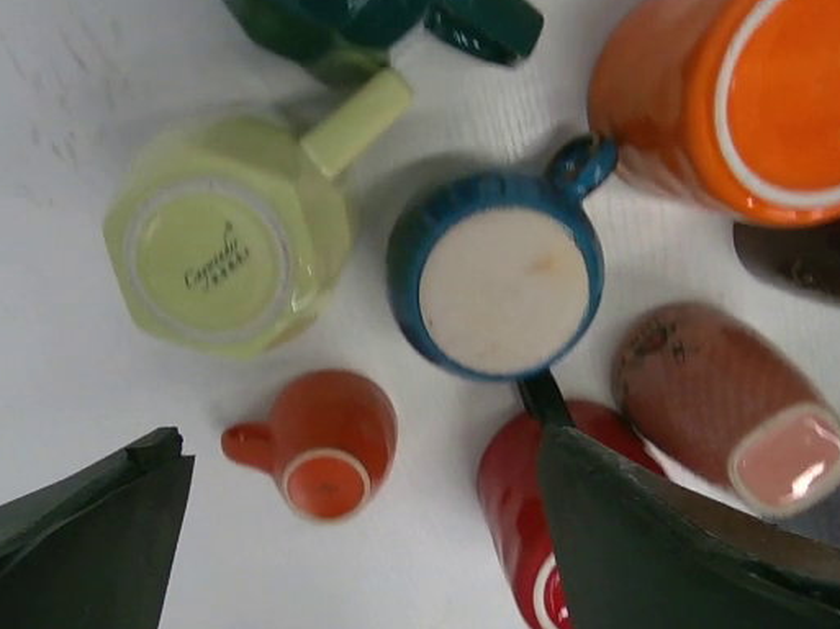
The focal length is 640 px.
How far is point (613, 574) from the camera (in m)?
0.104
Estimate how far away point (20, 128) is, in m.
0.271
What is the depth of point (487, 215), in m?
0.222
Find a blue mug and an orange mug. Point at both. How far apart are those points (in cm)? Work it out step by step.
Blue mug: pixel (495, 257), depth ≈ 22.8 cm
Orange mug: pixel (325, 444), depth ≈ 26.7 cm
Difference across the image ≈ 9.5 cm
Depth difference = 26.7 - 22.8 = 3.9 cm
Distance = sqrt(difference across the image^2 + depth difference^2) = sqrt(9.5^2 + 3.9^2) = 10.3 cm
